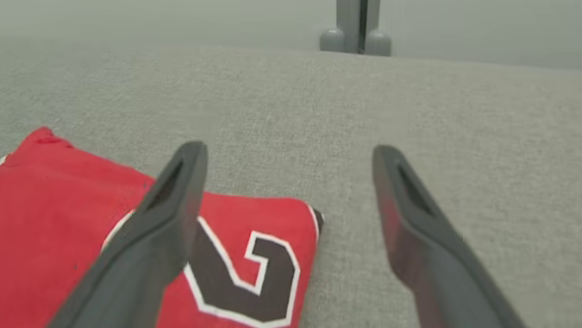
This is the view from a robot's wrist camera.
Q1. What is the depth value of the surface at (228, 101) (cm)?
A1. Approximately 30.8 cm.

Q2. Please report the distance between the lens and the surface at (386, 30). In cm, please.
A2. Approximately 61.8 cm.

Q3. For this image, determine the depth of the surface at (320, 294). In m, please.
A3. Approximately 0.192 m.

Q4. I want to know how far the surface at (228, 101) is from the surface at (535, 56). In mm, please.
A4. Approximately 495 mm.

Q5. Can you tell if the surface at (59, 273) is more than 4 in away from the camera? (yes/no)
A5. Yes.

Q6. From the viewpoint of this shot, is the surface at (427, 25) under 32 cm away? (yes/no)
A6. No.

